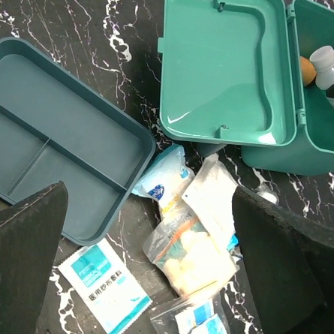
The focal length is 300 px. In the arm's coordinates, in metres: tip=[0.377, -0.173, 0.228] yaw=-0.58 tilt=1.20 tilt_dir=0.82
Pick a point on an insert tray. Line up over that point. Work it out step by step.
Insert tray: pixel (29, 135)
Spot straight below the gripper: (77, 220)
Error right in the picture ~ -0.062 m
Error up in the picture ~ 0.092 m
Picture right, in the arm's axes = (cos(yaw), sin(yaw)) = (cos(-0.58), sin(-0.58)) = (0.836, -0.548)
Picture up, in the arm's axes = (-sin(yaw), cos(yaw)) = (0.548, 0.836)
Move = error right * picture right + error up * picture up = -0.062 * (0.836, -0.548) + 0.092 * (0.548, 0.836) = (-0.001, 0.111) m
Goal = tip + move = (0.377, -0.173) + (-0.001, 0.111) = (0.376, -0.062) m
Distance to move = sqrt((-0.001)**2 + 0.111**2) = 0.111 m
Lined up to begin with (within 0.02 m)? 0.111 >= 0.02, so no
